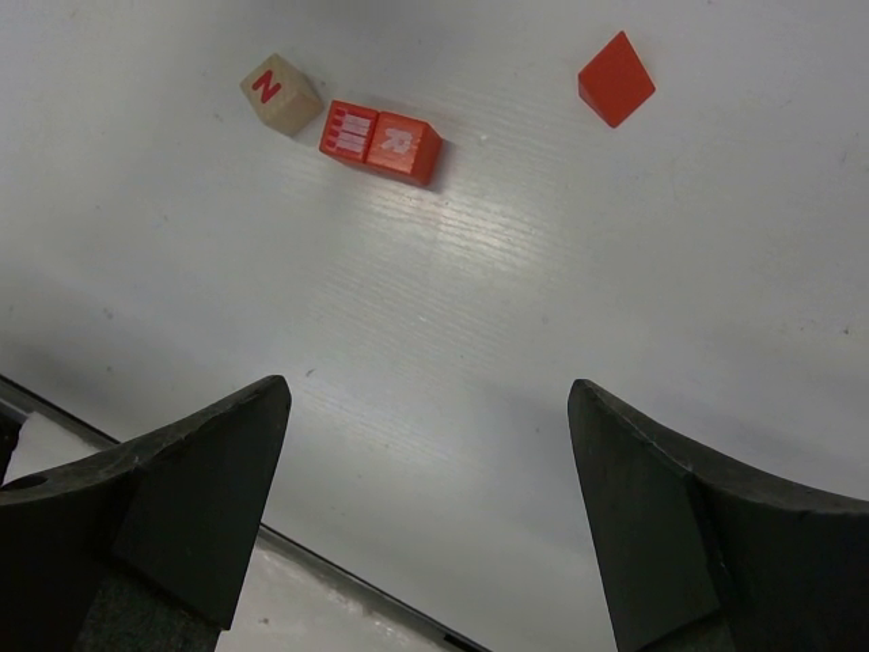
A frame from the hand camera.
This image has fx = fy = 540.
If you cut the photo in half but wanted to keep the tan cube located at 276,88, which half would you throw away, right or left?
right
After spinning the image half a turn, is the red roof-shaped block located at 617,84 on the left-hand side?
yes
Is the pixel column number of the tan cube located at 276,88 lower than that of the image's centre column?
yes
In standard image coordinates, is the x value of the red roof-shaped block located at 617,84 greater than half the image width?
yes
